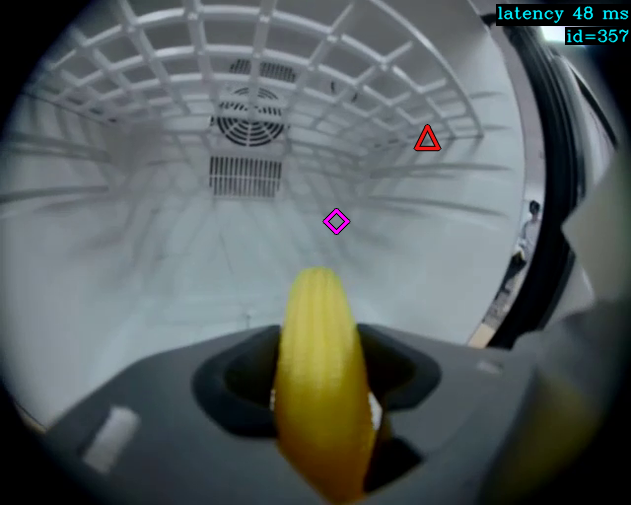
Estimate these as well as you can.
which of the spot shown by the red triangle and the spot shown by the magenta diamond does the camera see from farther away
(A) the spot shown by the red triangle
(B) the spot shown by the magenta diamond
B

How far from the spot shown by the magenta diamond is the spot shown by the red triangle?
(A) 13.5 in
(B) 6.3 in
B

